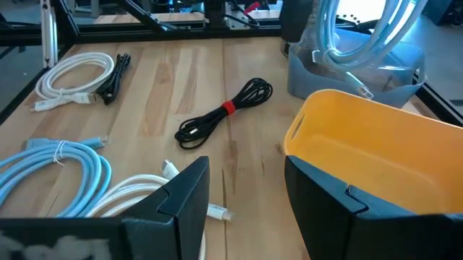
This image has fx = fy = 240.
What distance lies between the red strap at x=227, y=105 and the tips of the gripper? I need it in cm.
27.4 centimeters
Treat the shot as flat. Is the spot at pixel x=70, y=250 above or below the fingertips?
below
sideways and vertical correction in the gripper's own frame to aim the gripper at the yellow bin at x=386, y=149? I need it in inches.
right 7.8 inches / down 3.1 inches
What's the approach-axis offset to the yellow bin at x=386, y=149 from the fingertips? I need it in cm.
18.6 centimeters
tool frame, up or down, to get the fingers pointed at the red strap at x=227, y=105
down
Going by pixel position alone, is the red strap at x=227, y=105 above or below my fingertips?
above
